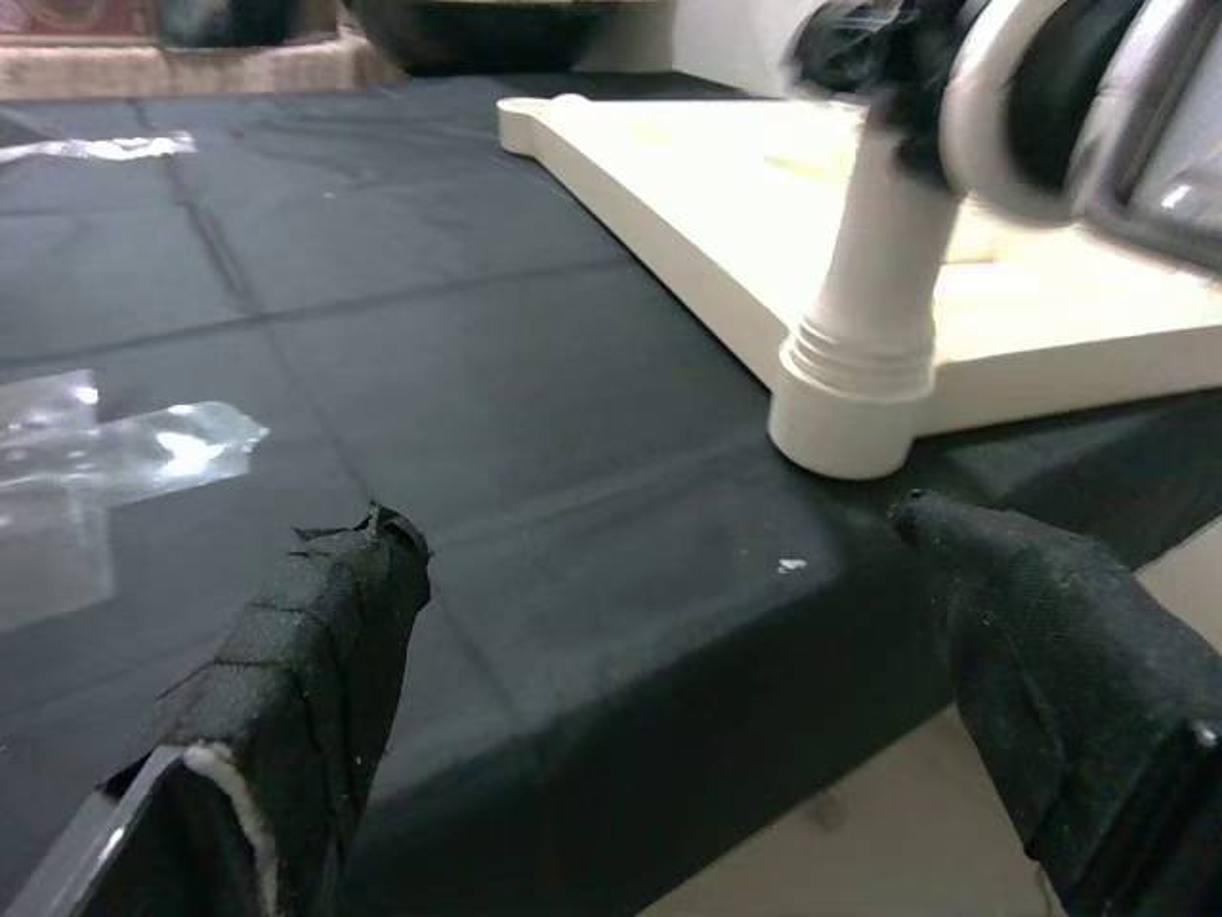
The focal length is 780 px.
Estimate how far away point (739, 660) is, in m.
0.232
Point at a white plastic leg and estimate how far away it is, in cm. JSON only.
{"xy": [854, 381], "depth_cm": 27.7}
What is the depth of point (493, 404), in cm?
33.3
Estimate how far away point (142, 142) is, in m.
0.640
